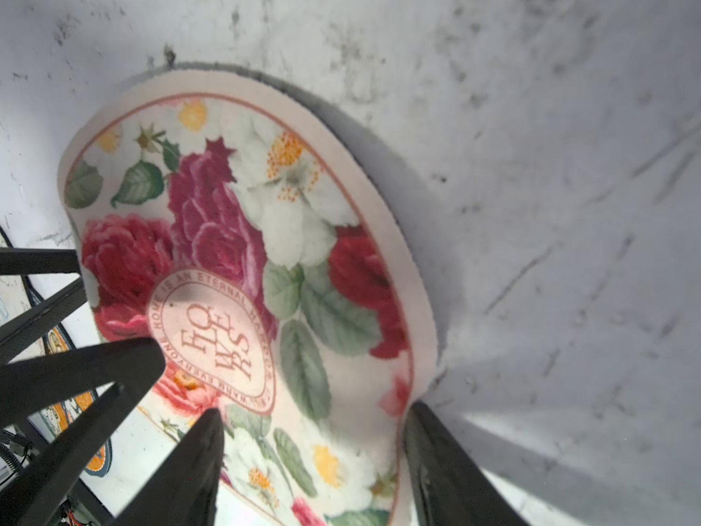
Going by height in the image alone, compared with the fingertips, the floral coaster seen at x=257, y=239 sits higher.
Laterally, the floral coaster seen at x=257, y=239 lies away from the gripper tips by 1.8 centimetres to the left.
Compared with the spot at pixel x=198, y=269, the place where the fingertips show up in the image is lower.
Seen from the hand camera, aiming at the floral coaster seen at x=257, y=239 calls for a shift up.
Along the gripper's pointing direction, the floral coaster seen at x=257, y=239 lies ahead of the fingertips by 2.5 centimetres.
